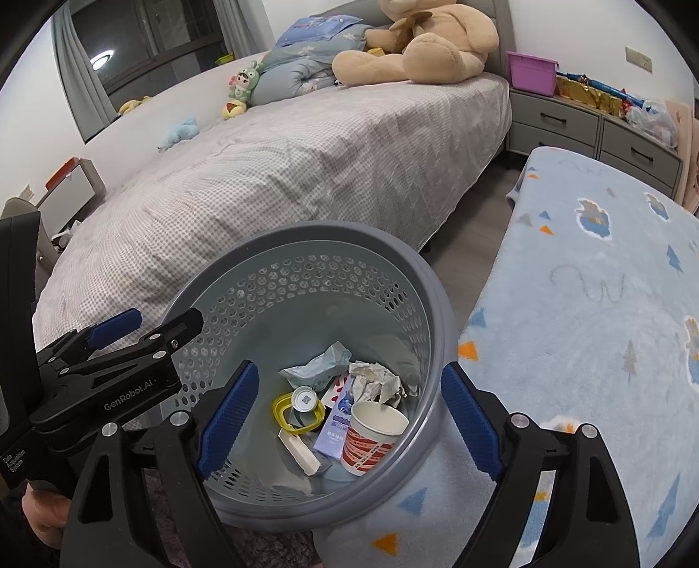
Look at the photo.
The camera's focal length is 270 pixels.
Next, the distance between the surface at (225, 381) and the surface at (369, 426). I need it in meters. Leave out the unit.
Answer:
0.174
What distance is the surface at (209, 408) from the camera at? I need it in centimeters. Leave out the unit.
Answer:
7.5
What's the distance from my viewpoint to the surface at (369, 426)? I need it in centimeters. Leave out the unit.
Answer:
27.1
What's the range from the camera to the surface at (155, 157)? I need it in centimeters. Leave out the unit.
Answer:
116.9
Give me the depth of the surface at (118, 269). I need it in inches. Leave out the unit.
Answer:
9.9
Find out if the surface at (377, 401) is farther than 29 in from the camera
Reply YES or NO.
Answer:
NO
